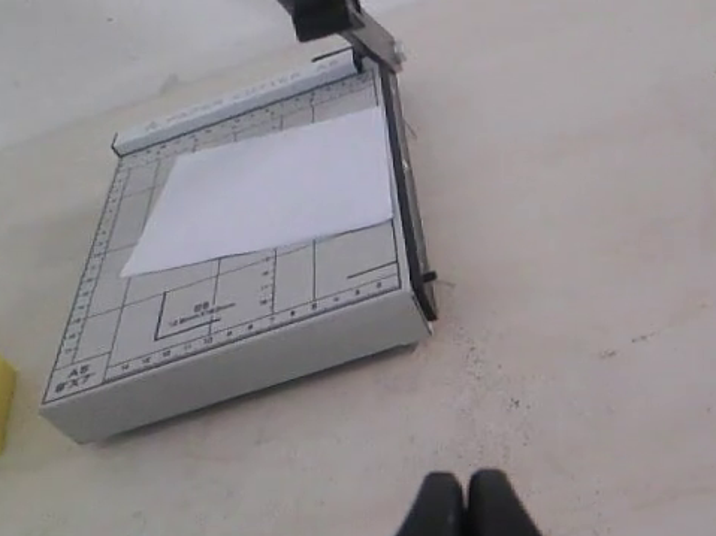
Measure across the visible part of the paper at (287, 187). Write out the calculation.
True span ≈ 13.8 cm
Endpoints: (148, 221), (390, 163)
Span in the image = √((390 - 148)² + (221 - 163)²) = 249 px
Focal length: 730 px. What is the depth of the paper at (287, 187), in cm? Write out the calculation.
Depth = focal length · true span / span in the image = 730 · 13.8 / 249 = 40.5 cm
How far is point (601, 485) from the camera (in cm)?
26.5
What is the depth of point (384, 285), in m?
0.313
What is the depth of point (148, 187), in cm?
42.5
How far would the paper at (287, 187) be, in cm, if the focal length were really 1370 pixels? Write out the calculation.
Depth = focal length · true span / span in the image = 1370 · 13.8 / 249 = 75.9 cm
